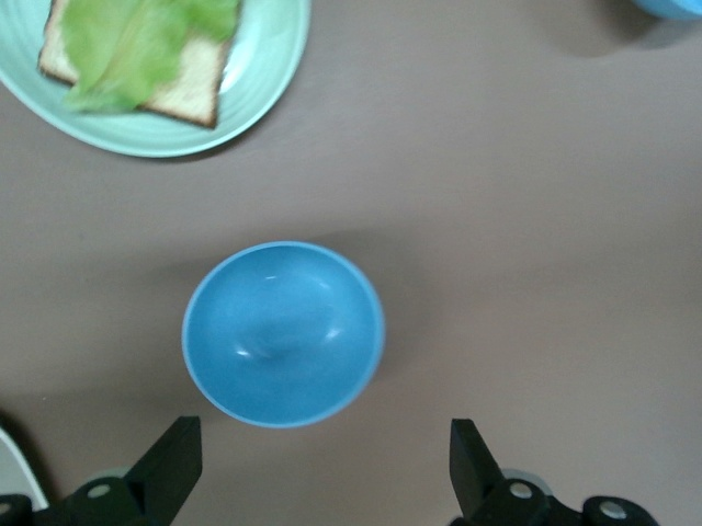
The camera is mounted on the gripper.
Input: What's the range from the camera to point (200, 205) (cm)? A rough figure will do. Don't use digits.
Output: thirty-one centimetres
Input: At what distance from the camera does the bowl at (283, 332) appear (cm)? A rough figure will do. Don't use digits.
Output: thirty-three centimetres
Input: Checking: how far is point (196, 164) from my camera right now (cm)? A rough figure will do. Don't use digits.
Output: thirty-one centimetres
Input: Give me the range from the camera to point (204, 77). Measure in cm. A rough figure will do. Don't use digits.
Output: twenty-eight centimetres
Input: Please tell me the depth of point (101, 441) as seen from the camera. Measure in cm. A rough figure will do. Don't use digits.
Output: thirty-three centimetres
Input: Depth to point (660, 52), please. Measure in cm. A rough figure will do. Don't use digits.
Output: thirty-five centimetres
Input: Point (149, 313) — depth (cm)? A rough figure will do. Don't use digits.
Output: thirty-two centimetres
